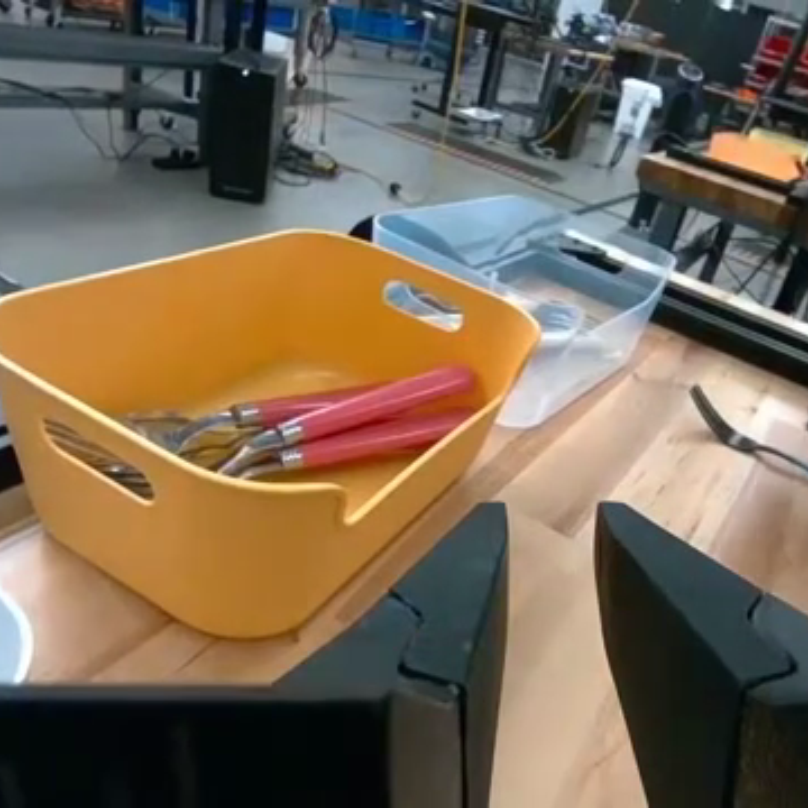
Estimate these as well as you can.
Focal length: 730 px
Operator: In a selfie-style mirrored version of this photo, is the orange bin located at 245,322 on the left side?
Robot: no
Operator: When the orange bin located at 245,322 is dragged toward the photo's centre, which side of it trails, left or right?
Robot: left
